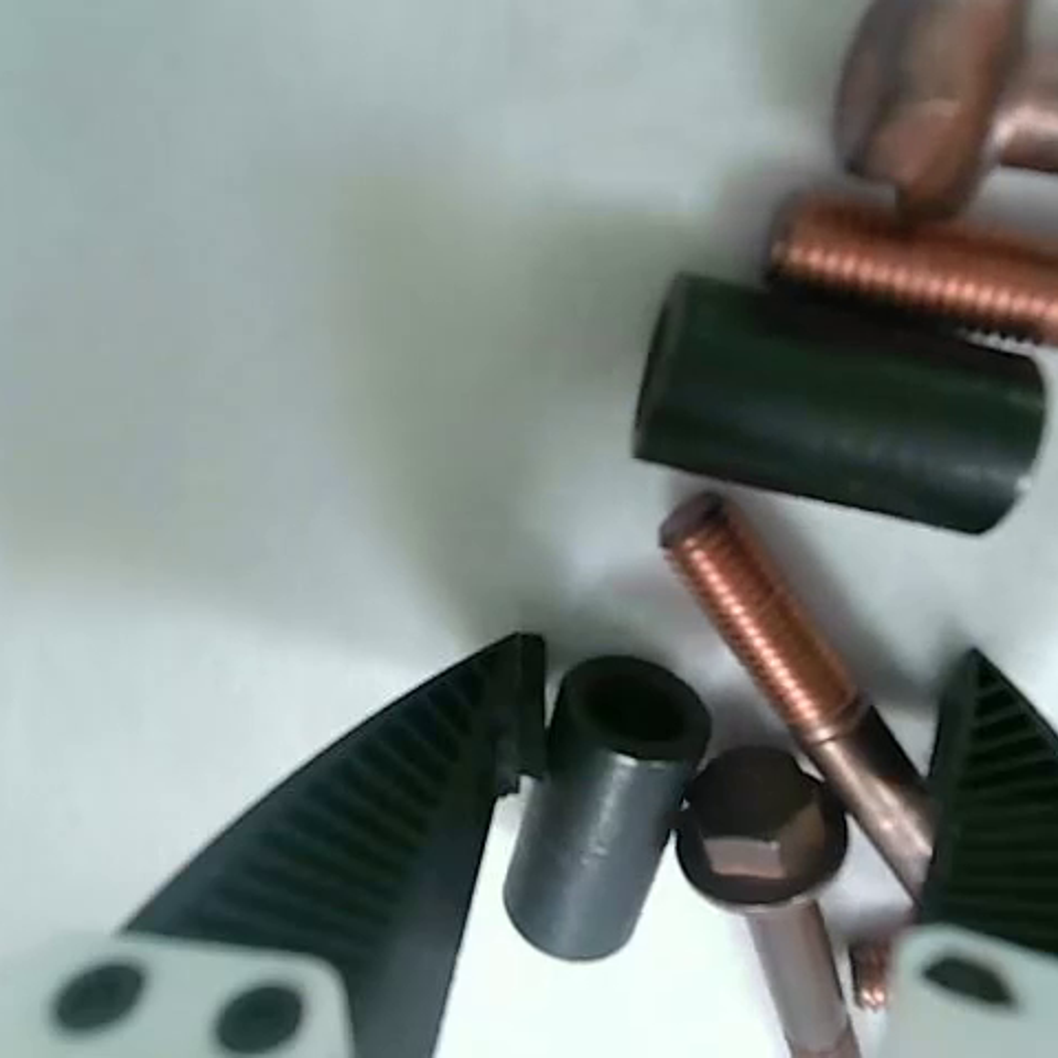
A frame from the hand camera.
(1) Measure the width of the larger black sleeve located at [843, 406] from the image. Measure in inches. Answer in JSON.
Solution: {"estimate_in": 0.8}
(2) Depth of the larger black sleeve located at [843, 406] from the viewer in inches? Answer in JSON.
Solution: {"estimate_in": 3.9}
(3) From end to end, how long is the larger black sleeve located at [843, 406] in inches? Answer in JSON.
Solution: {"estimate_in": 1.6}
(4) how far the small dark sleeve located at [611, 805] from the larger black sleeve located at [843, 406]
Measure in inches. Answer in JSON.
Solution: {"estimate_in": 2.2}
